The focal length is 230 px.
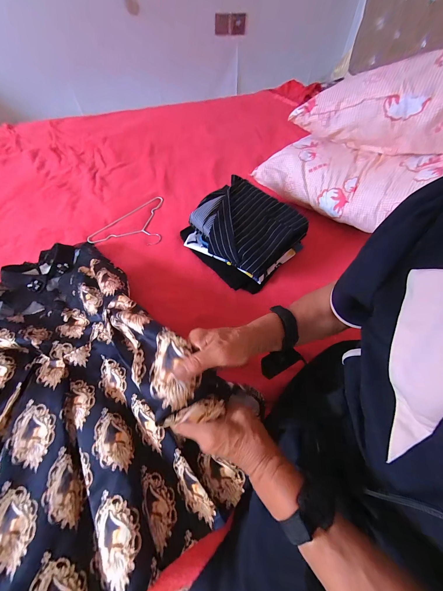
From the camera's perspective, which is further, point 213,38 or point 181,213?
point 213,38

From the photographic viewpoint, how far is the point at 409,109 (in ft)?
1.62

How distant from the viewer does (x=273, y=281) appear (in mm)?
614

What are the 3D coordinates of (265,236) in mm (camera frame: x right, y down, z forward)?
(111, -149, 569)

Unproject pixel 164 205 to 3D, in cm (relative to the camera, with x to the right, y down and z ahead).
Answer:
(-20.1, -31.6, 79.6)

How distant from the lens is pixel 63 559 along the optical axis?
340mm

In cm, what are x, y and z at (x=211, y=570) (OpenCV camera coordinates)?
(-1.5, 40.9, 33.7)

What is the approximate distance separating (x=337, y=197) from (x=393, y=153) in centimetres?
17.0

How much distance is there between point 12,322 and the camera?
542 mm

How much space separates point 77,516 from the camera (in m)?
0.37

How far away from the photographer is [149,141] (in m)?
1.07

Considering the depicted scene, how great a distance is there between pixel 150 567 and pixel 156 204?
2.810 ft

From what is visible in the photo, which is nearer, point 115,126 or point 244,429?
point 244,429

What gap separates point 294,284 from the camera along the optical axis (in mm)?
613

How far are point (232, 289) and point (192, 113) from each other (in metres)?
1.03

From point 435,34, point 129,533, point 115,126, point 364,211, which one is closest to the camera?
point 129,533

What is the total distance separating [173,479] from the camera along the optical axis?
40.5cm

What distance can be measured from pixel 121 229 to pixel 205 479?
27.51 inches

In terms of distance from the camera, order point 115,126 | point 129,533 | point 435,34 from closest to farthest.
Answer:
point 129,533 < point 435,34 < point 115,126

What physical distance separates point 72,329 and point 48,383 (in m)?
0.12

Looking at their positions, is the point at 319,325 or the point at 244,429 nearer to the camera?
the point at 244,429

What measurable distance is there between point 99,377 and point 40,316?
0.25 metres

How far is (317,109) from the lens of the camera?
0.62 m
